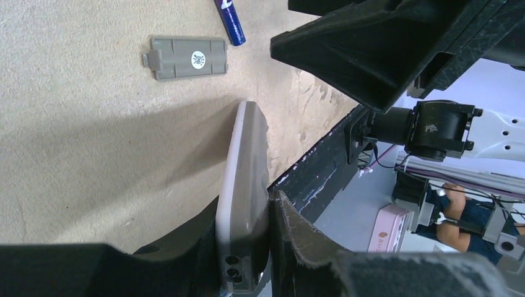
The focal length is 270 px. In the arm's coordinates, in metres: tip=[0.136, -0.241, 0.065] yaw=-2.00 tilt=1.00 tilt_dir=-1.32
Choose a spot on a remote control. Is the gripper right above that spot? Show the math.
Remote control: at (244, 179)
Spot straight below the gripper: (186, 168)
Offset right in the image ≈ -0.019 m (measured in the arm's xy plane; from this camera angle, the point appears right of the landing spot)
Offset up in the image ≈ 0.019 m (measured in the arm's xy plane; from this camera angle, the point appears below the landing spot)
Image right, in the arm's axes = (cos(yaw), sin(yaw)) = (cos(-2.00), sin(-2.00)) = (-0.416, -0.909)
Image up, in the arm's axes = (-sin(yaw), cos(yaw)) = (0.909, -0.416)
Move = offset right × image right + offset up × image up = -0.019 × (-0.416, -0.909) + 0.019 × (0.909, -0.416) = (0.025, 0.009) m
Goal = tip + move = (0.136, -0.241) + (0.025, 0.009) = (0.161, -0.232) m
Distance to move = √(0.025² + 0.009²) = 0.027 m
Lined up (within 0.02 m)? 0.027 ≥ 0.02, so no
